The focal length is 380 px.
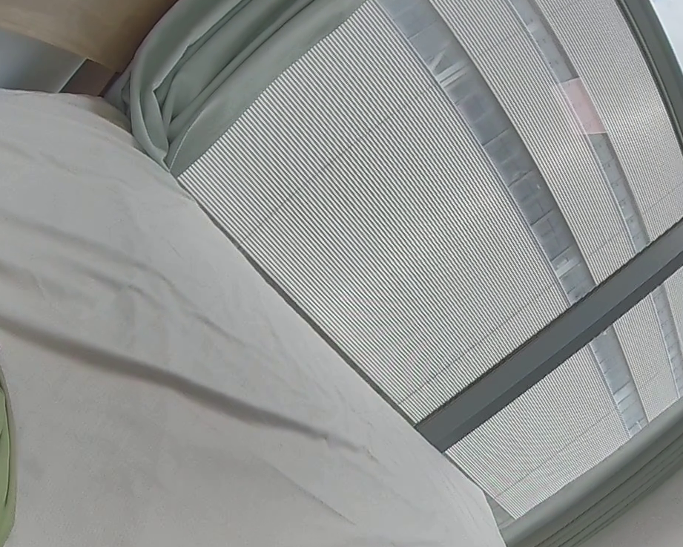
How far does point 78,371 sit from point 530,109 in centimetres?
136.1

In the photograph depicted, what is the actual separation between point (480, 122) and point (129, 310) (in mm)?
1117

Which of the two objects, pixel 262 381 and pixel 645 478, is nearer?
pixel 262 381

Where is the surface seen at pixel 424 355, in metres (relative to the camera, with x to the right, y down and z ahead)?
(0.308, 0.301, 1.389)

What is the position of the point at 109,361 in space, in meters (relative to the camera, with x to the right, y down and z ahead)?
(-0.275, 0.088, 0.417)

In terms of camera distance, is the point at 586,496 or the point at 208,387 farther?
the point at 586,496

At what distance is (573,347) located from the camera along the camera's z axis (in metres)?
1.29

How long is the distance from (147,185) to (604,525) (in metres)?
2.40

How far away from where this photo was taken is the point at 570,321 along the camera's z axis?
4.400ft

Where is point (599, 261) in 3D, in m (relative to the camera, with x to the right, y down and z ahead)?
(1.015, -0.094, 1.342)

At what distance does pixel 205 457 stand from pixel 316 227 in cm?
89.1

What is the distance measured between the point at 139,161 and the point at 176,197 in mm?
129

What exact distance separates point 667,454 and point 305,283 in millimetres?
1915

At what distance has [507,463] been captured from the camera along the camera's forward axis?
142.6cm

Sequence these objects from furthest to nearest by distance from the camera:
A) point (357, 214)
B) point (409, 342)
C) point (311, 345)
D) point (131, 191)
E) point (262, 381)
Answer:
point (409, 342) → point (357, 214) → point (311, 345) → point (131, 191) → point (262, 381)

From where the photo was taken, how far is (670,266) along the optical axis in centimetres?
121.7

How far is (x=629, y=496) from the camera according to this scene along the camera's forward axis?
136.9 centimetres

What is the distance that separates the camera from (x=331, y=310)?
4.287ft

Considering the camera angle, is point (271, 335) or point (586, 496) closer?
point (271, 335)

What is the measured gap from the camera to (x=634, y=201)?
128.2 centimetres

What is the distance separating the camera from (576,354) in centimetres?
133.0

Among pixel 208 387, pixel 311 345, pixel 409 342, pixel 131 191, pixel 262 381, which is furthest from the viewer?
pixel 409 342

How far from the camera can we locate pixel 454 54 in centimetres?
111.6
